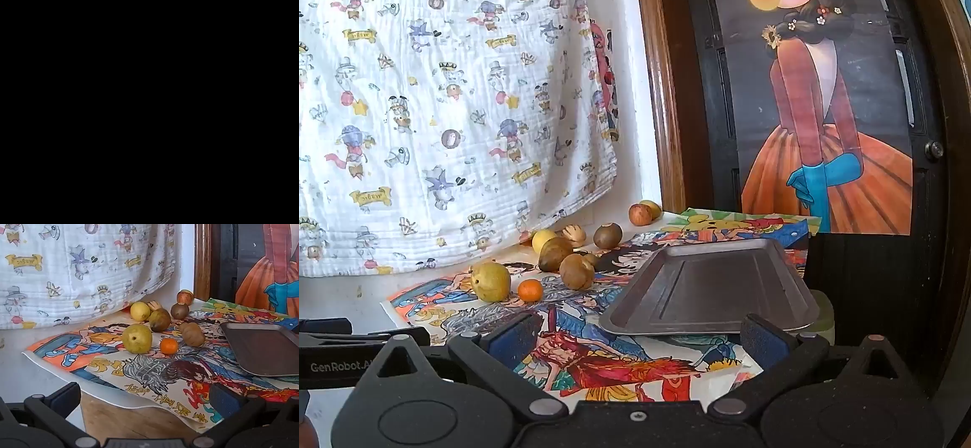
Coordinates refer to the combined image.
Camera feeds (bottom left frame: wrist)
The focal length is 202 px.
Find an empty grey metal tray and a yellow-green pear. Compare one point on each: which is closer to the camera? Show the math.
Empty grey metal tray: at (267, 350), depth ~ 36.8 cm
Yellow-green pear: at (137, 338), depth ~ 32.7 cm
Depths: 32.7 < 36.8
Closer to the camera: yellow-green pear
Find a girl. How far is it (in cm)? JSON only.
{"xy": [286, 242], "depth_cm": 76.2}
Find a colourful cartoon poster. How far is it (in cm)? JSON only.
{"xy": [170, 380], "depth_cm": 24.9}
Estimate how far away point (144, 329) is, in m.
0.339
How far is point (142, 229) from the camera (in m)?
0.527
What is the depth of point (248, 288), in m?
0.949
